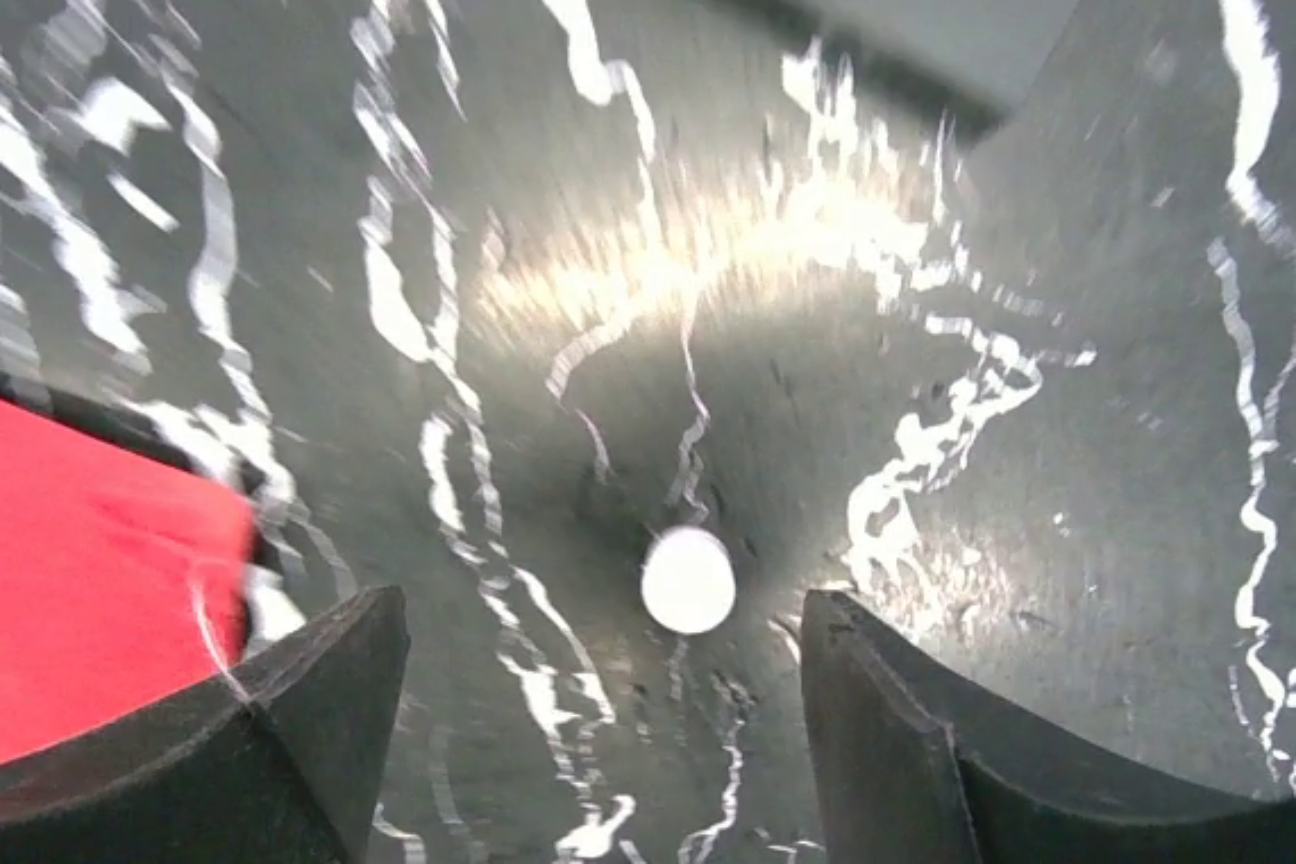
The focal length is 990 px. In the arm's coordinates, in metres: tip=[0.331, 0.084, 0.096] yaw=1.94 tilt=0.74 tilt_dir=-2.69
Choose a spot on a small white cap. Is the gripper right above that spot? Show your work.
Small white cap: pixel (688, 579)
Spot straight below the gripper: (638, 518)
Gap right in the picture ≈ 0.012 m
Gap up in the picture ≈ -0.011 m
Picture right, in the arm's axes = (cos(yaw), sin(yaw)) = (cos(1.94), sin(1.94)) = (-0.361, 0.933)
Picture up, in the arm's axes = (-sin(yaw), cos(yaw)) = (-0.933, -0.361)
Move = gap right · picture right + gap up · picture up = 0.012 · (-0.361, 0.933) + (-0.011) · (-0.933, -0.361) = (0.006, 0.015) m
Goal = tip + move = (0.331, 0.084) + (0.006, 0.015) = (0.337, 0.099) m
Length of the move = √(0.006² + 0.015²) = 0.016 m
Lined up (within 0.02 m)? 0.016 < 0.02, so yes
